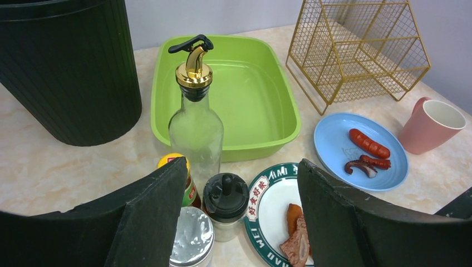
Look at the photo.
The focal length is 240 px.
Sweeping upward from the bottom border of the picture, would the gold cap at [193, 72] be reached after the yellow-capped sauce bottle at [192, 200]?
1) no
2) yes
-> 2
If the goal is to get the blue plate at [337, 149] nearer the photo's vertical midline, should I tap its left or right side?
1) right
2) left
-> 1
